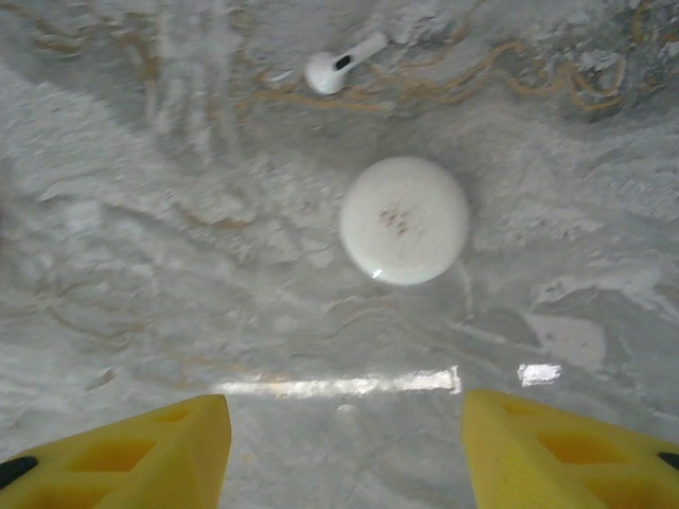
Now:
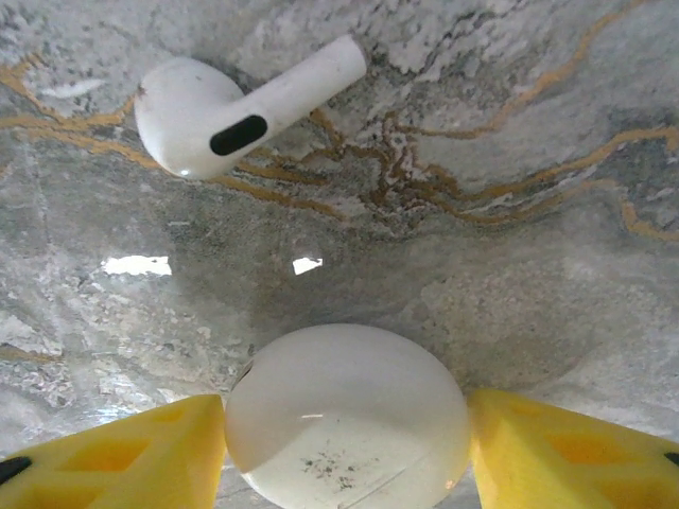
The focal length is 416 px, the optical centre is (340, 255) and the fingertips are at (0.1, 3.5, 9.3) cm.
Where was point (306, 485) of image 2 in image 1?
[380, 233]
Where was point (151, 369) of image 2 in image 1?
[298, 222]
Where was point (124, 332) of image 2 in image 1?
[285, 198]
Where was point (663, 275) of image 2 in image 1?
[544, 112]
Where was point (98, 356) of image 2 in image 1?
[271, 218]
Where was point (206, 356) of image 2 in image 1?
[326, 207]
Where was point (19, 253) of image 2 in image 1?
[246, 158]
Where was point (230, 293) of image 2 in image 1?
[339, 162]
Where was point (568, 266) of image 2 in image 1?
[495, 116]
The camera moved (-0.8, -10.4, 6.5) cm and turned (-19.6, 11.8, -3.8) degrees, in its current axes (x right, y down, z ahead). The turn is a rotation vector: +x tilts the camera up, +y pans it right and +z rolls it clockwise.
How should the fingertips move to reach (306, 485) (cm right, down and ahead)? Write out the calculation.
In image 1: (380, 233)
Lens distortion: small
Corrected for the turn = (380, 233) rotated by (19.6, -11.8, 3.8) degrees = (300, 81)
Shift in y = 81 - 485 = -404 px
Pixels from centre = 81 - 255 = -174 px
Depth = (focal length * move down - pixels from centre * move ahead) / shift = (416 * (-10.4) - (-174) * 6.5) / (-404) = (-4326.4 - (-1131)) / (-404) = -3195.4 / (-404) = 7.9 cm
Right of the camera = (x - centre x) * depth / focal length = (306 - 340) * 7.9 / 416 = -0.6 cm
Down from the camera = (y - centre y) * depth / focal length = (485 - 255) * 7.9 / 416 = 4.4 cm
Offset = (right, down, depth) - fingertips = (-0.6, 4.4, 7.9) - (0.1, 3.5, 9.3) = (-0.7, 0.9, -1.4) cm
Would closing now pinch that exact spot? yes
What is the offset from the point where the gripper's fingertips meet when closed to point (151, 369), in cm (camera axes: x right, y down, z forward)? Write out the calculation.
In image 1: (298, 222)
Lens distortion: small
Corrected for the turn = (298, 222) rotated by (19.6, -11.8, 3.8) degrees = (207, 56)
Shift in y = 56 - 369 = -313 px
Pixels from centre = 56 - 255 = -199 px
Depth = (focal length * move down - pixels from centre * move ahead) / shift = (416 * (-10.4) - (-199) * 6.5) / (-313) = (-4326.4 - (-1293.5)) / (-313) = -3032.9 / (-313) = 9.7 cm
Right of the camera = (x - centre x) * depth / focal length = (151 - 340) * 9.7 / 416 = -4.4 cm
Down from the camera = (y - centre y) * depth / focal length = (369 - 255) * 9.7 / 416 = 2.7 cm
Offset = (right, down, depth) - fingertips = (-4.4, 2.7, 9.7) - (0.1, 3.5, 9.3) = (-4.5, -0.8, 0.4) cm
Would closing now pinch that exact spot? maybe
